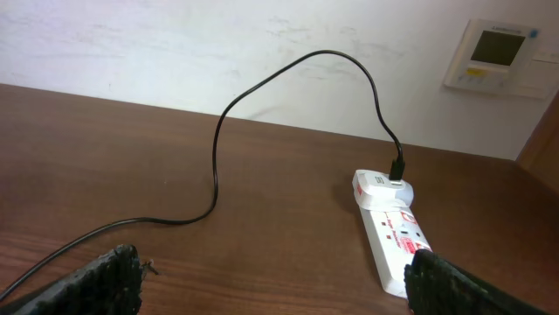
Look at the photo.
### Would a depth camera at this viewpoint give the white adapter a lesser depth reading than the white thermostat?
yes

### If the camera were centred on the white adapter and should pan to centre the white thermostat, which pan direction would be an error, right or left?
left

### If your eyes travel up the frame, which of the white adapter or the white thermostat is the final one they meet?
the white thermostat

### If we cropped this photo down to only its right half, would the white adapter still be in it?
yes

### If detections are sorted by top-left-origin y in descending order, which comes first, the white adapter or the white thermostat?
the white adapter

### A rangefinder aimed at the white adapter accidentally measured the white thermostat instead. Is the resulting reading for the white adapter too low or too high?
too high

